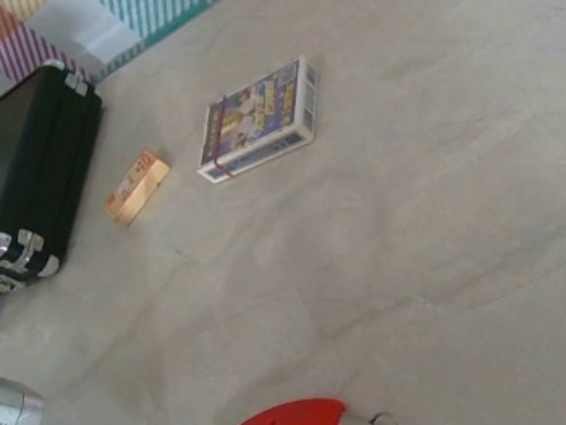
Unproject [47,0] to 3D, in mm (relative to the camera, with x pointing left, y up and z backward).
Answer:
(233, 209, -655)

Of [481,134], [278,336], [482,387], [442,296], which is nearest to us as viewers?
[482,387]

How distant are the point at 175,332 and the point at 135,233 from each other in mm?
117

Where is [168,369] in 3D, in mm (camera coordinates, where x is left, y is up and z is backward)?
(72, -99, -396)

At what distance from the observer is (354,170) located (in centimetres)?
36.9

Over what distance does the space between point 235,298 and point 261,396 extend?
0.231 feet

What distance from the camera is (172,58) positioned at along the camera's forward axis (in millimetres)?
594

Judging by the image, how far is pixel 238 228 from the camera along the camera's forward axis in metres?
0.42

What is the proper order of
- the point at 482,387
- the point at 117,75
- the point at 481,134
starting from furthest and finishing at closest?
the point at 117,75 → the point at 481,134 → the point at 482,387

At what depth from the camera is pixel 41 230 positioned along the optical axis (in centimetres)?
53.7

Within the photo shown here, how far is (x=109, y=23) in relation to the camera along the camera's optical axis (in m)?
0.67

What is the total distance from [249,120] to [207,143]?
3.9 cm

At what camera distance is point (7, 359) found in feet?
1.78

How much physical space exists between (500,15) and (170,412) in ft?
0.97

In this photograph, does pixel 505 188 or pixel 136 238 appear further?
pixel 136 238

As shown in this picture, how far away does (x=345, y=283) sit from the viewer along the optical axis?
334 mm

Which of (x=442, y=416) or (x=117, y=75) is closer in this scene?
(x=442, y=416)

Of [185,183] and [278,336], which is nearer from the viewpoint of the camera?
[278,336]

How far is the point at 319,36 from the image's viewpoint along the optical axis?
0.46 meters

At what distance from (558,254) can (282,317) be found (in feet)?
0.50

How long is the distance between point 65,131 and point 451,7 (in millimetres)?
365

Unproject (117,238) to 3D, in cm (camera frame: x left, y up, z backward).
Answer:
(13.2, -2.1, -51.1)

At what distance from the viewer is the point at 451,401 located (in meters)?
0.26
